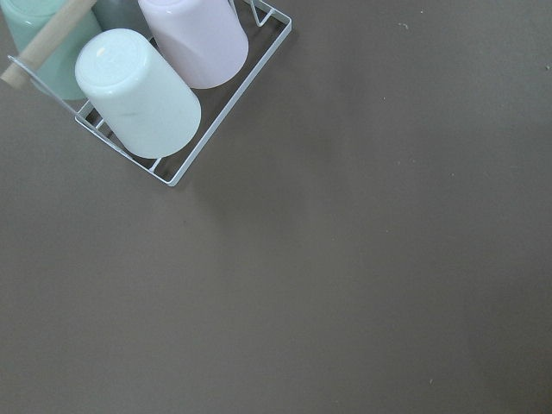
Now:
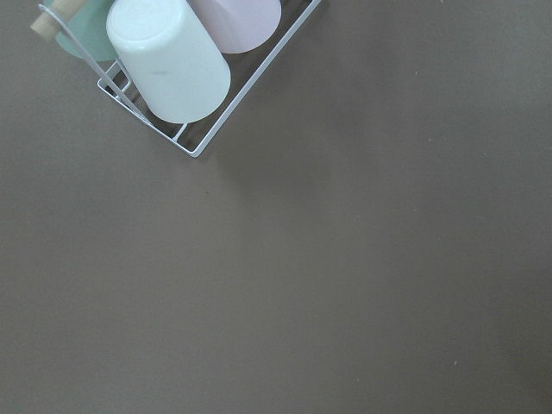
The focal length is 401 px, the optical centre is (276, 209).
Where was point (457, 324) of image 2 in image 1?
[431, 342]
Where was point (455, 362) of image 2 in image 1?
[431, 380]
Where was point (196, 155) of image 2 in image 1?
[173, 185]
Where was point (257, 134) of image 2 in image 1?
[232, 162]
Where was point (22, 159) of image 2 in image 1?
[3, 193]
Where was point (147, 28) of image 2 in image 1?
[114, 74]
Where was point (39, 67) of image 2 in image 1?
[18, 103]
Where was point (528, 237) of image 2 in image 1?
[497, 254]
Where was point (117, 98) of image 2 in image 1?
[94, 132]
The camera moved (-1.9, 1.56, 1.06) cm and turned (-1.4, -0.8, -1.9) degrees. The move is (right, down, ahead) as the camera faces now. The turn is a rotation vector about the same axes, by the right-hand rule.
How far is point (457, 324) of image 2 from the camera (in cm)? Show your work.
Match in image 1: (431, 342)
Lens distortion: small
Corrected for the turn = (431, 342) rotated by (1.4, 0.8, 1.9) degrees = (432, 337)
Parallax in x = 432 − 457 = -25 px
Pixels from centre = 432 − 276 = 156 px
Depth = (focal length × move right − pixels from centre × move ahead) / parallax = (401 × (-1.9) − 156 × 1.06) / (-25) = (-761.9 − 165.36) / (-25) = -927.26 / (-25) = 37.1 cm
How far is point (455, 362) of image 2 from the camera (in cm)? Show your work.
Match in image 1: (431, 380)
Lens distortion: small
Corrected for the turn = (431, 380) rotated by (1.4, 0.8, 1.9) degrees = (430, 375)
Parallax in x = 430 − 455 = -25 px
Pixels from centre = 430 − 276 = 154 px
Depth = (focal length × move right − pixels from centre × move ahead) / parallax = (401 × (-1.9) − 154 × 1.06) / (-25) = (-761.9 − 163.24) / (-25) = -925.14 / (-25) = 37.0 cm
